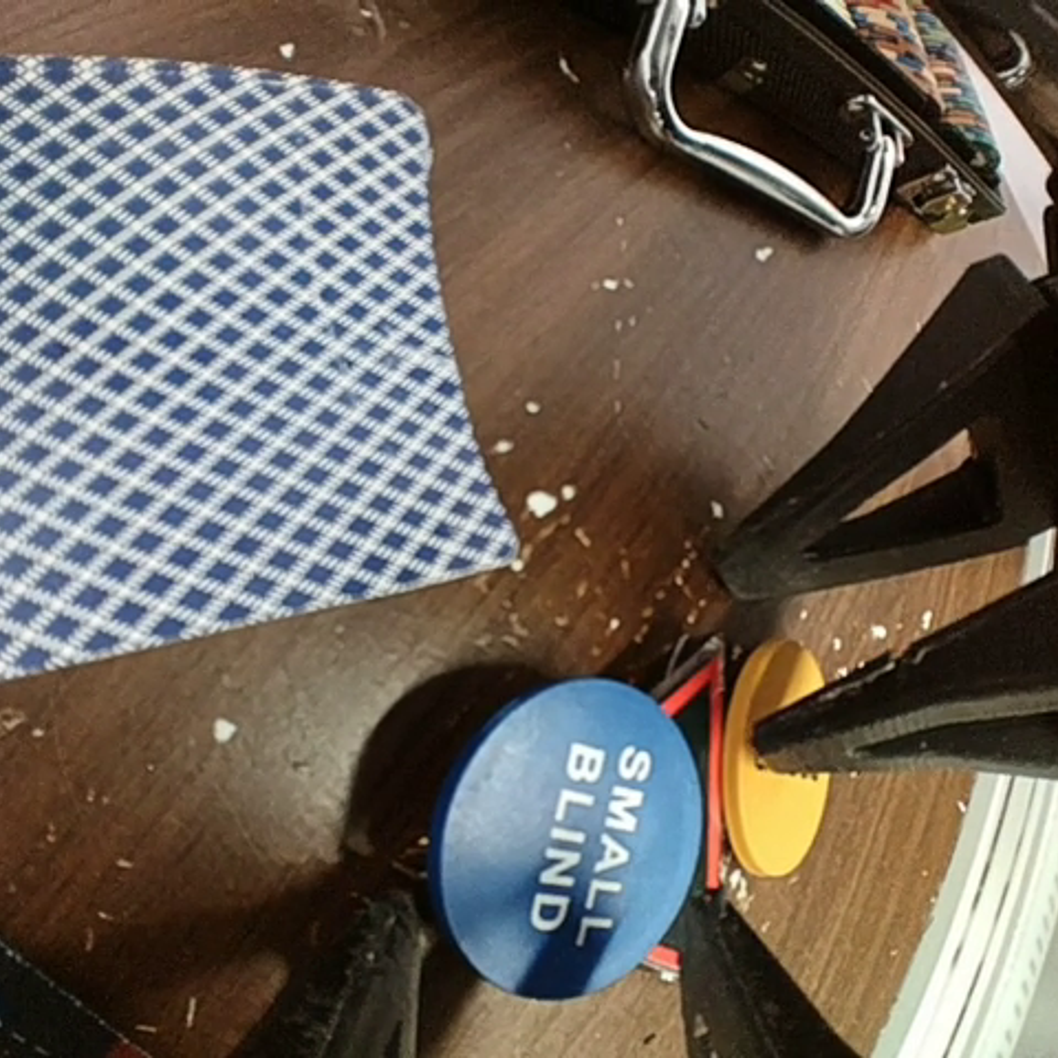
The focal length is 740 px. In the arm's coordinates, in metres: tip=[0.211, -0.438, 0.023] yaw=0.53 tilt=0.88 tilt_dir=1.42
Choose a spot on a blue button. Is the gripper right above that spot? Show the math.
Blue button: at (567, 827)
Where the gripper would land: (546, 928)
Gap right in the picture ~ 0.004 m
Gap up in the picture ~ 0.014 m
Picture right, in the arm's axes = (cos(yaw), sin(yaw)) = (cos(0.53), sin(0.53)) = (0.863, 0.506)
Picture up, in the arm's axes = (-sin(yaw), cos(yaw)) = (-0.506, 0.863)
Move = gap right * picture right + gap up * picture up = 0.004 * (0.863, 0.506) + 0.014 * (-0.506, 0.863) = (-0.004, 0.014) m
Target = tip + move = (0.211, -0.438) + (-0.004, 0.014) = (0.207, -0.424) m
Distance to move = sqrt((-0.004)**2 + 0.014**2) = 0.015 m
Lined up (within 0.02 m)? 0.015 < 0.02, so yes
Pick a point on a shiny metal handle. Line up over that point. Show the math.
Shiny metal handle: at (763, 177)
Where the gripper would land: (546, 928)
Gap right in the picture ~ 0.069 m
Gap up in the picture ~ 0.158 m
Picture right, in the arm's axes = (cos(yaw), sin(yaw)) = (cos(0.53), sin(0.53)) = (0.863, 0.506)
Picture up, in the arm's axes = (-sin(yaw), cos(yaw)) = (-0.506, 0.863)
Move = gap right * picture right + gap up * picture up = 0.069 * (0.863, 0.506) + 0.158 * (-0.506, 0.863) = (-0.020, 0.171) m
Target = tip + move = (0.211, -0.438) + (-0.020, 0.171) = (0.191, -0.267) m
Distance to move = sqrt((-0.020)**2 + 0.171**2) = 0.172 m
Already lined up (within 0.02 m)? 0.172 >= 0.02, so no
